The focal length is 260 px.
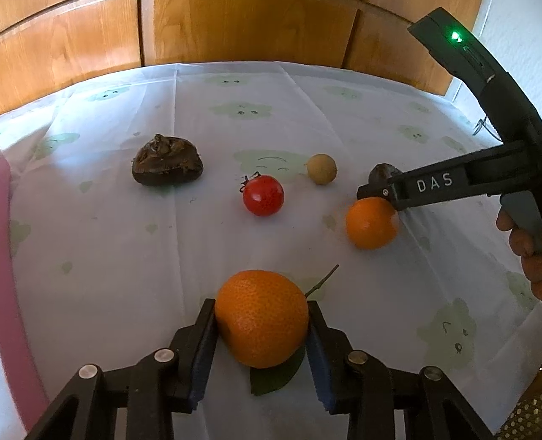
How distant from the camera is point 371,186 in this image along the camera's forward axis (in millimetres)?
182

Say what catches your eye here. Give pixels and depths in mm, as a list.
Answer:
- green leaf (274, 379): 104 mm
- red tomato (262, 196): 156 mm
- orange (261, 318): 90 mm

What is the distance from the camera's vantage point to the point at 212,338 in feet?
0.30

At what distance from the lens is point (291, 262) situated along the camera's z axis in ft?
0.49

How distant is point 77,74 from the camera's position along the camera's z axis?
29.9 cm

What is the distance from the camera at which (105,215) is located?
0.483 ft

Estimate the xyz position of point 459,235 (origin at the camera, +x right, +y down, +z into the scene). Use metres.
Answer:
(0.178, 0.011, 0.198)

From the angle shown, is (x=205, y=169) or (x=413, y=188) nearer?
(x=413, y=188)

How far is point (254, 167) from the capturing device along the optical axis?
0.20 metres

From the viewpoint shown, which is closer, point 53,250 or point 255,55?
point 53,250

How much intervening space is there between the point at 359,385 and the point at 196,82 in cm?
35.6

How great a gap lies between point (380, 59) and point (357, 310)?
0.55m

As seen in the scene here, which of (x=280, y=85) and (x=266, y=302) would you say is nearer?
(x=266, y=302)

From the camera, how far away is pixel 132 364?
9.5 centimetres

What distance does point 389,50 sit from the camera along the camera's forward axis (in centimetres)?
43.7

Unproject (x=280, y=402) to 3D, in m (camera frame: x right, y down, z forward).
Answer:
(0.005, 0.083, 0.097)

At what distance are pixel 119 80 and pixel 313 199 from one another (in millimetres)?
340

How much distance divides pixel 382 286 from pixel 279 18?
44.5 cm
